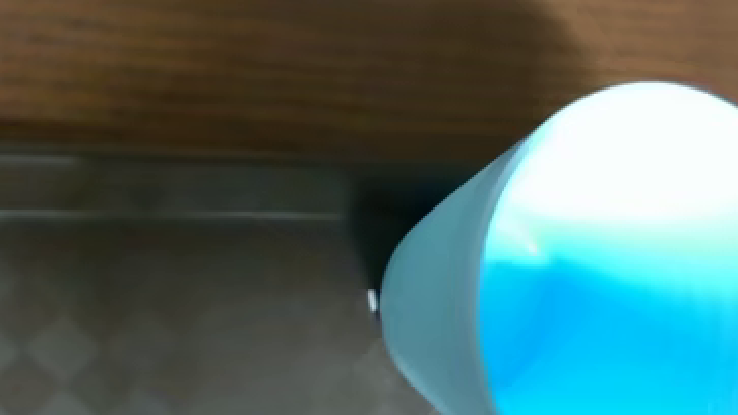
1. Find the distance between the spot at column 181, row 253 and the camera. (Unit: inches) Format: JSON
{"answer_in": 6.7}
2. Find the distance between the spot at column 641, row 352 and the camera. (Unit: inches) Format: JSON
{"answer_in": 5.7}
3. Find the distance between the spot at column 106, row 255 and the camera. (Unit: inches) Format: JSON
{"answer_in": 6.5}
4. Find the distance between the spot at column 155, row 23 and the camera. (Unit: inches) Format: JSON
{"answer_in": 7.0}
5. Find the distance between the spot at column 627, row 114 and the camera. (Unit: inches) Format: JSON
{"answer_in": 4.6}
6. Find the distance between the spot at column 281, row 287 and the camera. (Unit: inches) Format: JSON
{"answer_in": 6.9}
